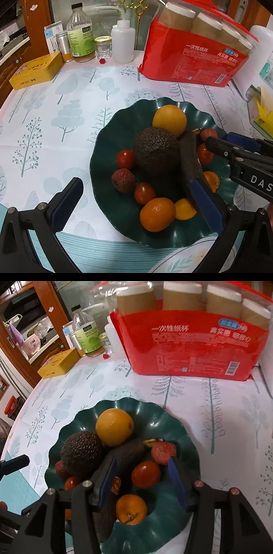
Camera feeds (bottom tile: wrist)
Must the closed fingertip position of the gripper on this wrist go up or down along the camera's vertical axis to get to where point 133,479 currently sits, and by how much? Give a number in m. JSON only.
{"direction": "down", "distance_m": 0.029}

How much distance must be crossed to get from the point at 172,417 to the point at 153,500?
0.378ft

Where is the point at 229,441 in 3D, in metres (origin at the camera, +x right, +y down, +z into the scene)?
(0.143, 0.035, 0.158)

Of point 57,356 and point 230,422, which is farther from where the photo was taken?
point 57,356

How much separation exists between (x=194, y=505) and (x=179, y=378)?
240 millimetres

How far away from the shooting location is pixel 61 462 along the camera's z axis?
16.8cm

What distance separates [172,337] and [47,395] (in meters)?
0.39

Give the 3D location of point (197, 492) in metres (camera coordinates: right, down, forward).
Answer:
(0.037, 0.046, 0.063)

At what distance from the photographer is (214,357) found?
0.584 ft

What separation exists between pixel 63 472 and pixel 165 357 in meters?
0.26

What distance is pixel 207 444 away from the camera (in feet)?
0.55

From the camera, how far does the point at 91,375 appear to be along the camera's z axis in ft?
1.06

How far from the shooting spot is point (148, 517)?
12.6 cm

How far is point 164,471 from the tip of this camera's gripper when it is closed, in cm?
4.5

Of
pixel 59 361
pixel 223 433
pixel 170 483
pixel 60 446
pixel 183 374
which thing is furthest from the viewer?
pixel 59 361

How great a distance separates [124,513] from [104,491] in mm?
66

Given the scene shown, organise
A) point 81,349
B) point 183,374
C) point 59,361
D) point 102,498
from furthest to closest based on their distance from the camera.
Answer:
1. point 81,349
2. point 59,361
3. point 183,374
4. point 102,498

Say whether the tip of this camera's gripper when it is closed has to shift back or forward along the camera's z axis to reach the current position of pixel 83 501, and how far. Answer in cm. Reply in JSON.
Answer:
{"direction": "back", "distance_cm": 6.9}

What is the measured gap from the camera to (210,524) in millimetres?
37

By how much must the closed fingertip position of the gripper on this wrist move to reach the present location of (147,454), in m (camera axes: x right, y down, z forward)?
(0.007, 0.006, 0.041)

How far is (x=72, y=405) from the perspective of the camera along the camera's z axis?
276mm

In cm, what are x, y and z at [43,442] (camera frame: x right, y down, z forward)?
(-22.0, 5.4, 24.1)

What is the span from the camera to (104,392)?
10.71 inches

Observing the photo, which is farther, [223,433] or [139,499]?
[223,433]

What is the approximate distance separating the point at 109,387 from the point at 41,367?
390mm

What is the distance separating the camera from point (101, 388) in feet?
0.93

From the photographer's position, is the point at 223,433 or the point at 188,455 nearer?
the point at 188,455
